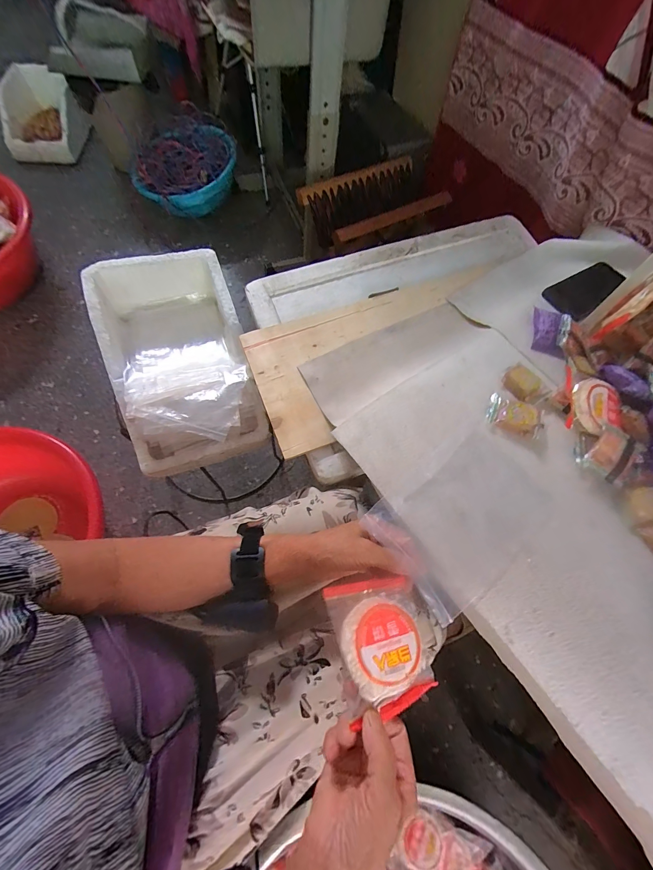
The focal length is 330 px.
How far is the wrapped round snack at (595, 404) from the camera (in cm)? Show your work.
Edge pixels: (595, 378), (595, 437)
Physical size ~ 7.5 cm
Apparent size = 437 - 378 = 59 px
Distance from the camera = focal length * physical size / apparent size = 330 * 7.5 / 59 = 41.9 cm
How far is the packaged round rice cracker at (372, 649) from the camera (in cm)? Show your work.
Edge pixels: (351, 580), (391, 720)
Physical size ~ 13.7 cm
Apparent size = sqrt((391 - 351)**2 + (720 - 580)**2) = 146 px
Distance from the camera = focal length * physical size / apparent size = 330 * 13.7 / 146 = 31.0 cm
